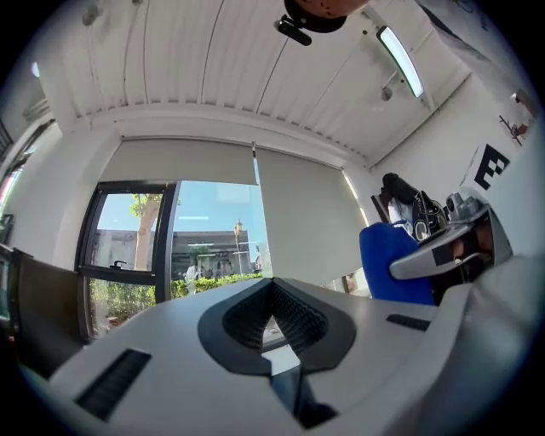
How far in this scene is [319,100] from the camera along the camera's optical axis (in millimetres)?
1399

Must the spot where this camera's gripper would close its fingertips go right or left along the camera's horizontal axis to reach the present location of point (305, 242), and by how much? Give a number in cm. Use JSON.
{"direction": "right", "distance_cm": 33.4}

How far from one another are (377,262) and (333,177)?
2255mm

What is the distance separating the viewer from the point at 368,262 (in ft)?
0.480

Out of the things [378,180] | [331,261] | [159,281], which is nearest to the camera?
[159,281]

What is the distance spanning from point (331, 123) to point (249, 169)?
5.415 feet

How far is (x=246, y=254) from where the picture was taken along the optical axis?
1.172 m

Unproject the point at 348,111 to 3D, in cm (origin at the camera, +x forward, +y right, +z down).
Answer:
(155.0, 124.5, -168.8)

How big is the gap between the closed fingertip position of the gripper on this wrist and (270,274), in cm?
103.9

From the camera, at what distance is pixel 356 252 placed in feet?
4.993

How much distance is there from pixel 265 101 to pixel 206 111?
0.767 metres

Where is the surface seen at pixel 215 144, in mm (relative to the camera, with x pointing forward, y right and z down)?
(1390, -692, -876)

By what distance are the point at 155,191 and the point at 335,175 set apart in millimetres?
2590

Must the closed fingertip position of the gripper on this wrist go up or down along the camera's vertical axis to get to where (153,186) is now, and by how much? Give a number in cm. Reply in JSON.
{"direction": "up", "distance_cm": 33.7}

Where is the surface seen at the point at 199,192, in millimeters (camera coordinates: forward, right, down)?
(1263, -767, -252)

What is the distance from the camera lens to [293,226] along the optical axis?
1286mm

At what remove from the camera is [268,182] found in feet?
4.653

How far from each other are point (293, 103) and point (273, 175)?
1.116 m

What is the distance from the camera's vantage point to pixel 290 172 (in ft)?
5.418

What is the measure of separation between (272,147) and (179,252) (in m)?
1.690

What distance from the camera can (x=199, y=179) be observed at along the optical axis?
111.6cm

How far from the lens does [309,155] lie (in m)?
1.936

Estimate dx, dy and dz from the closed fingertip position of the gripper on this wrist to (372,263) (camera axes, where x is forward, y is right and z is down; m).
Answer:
(0.030, 0.126, 0.011)

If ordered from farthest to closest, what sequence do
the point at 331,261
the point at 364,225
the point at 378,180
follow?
the point at 378,180 → the point at 364,225 → the point at 331,261

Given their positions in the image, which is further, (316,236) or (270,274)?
(316,236)

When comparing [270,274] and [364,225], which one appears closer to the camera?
[270,274]

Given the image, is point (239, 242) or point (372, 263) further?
point (239, 242)
